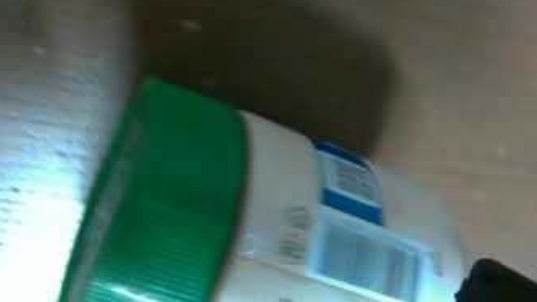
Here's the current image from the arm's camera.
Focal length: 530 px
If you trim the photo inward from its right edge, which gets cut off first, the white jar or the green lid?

The white jar

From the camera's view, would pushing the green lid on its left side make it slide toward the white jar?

Yes

